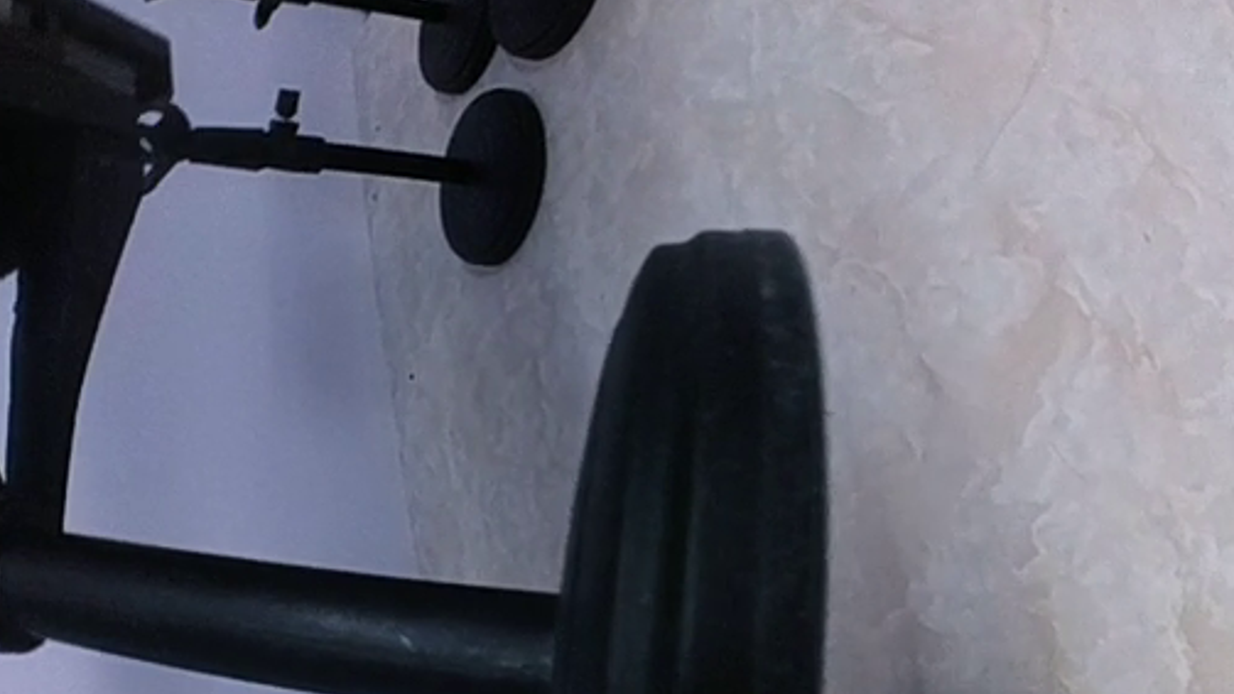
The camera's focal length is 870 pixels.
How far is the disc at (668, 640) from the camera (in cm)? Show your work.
Real size ≈ 2.0 cm
Edges: (559, 635), (821, 647)
Size in pixels = √((821 - 559)² + (647 - 635)²) = 262 px
Distance = focal length × real size / size in pixels = 870 × 2.0 / 262 = 6.6 cm
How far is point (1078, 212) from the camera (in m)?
0.236
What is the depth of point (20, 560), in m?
0.106
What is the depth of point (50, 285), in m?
0.119
